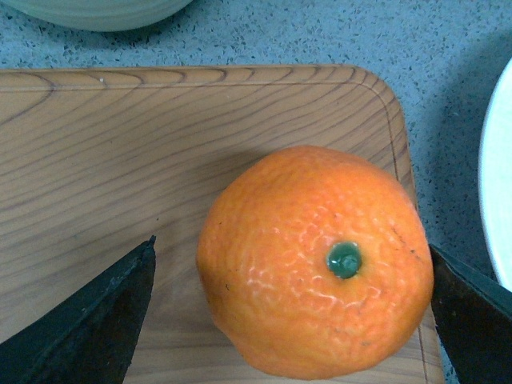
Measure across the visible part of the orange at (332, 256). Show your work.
True size ≈ 6.2 cm
Edges: (206, 292), (423, 231)
Size in the image = √((423 − 206)² + (292 − 231)²) = 225 px
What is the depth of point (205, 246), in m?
0.091
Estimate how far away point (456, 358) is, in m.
0.086
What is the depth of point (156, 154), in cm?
14.2
